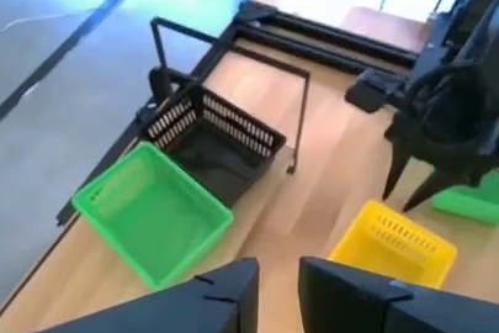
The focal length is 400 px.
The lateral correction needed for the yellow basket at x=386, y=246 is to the right.
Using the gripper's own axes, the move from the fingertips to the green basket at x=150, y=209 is 4.9 in left, 4.5 in down and 15.2 in forward.
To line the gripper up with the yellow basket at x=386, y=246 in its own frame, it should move 7.1 in right and 6.4 in down.
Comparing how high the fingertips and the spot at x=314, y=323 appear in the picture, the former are higher.
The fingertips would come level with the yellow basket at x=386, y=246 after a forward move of 14.9 in.
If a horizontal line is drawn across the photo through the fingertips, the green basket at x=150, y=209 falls above it.
